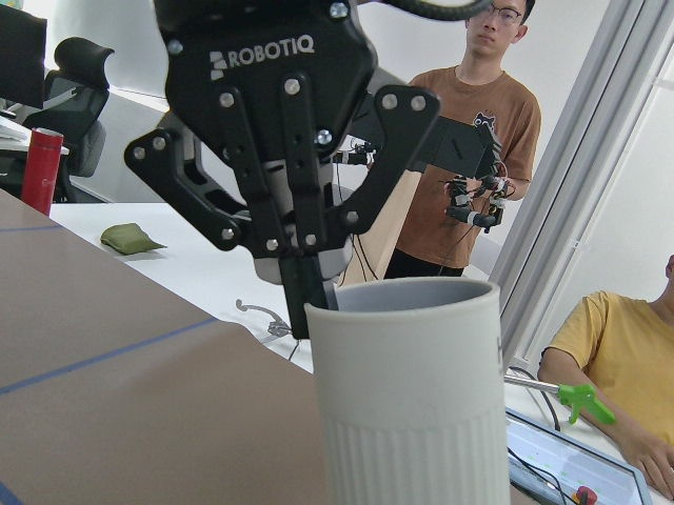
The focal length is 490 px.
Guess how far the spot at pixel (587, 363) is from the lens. about 51.1 inches
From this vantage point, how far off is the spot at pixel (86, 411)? about 20.1 inches
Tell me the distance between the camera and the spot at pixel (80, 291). about 29.0 inches
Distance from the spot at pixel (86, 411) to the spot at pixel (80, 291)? about 11.1 inches
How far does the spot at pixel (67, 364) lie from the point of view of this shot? about 22.5 inches
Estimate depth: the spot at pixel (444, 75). about 68.8 inches
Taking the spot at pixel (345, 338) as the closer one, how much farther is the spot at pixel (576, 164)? about 13.7 inches
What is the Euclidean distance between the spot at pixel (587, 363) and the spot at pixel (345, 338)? about 52.5 inches
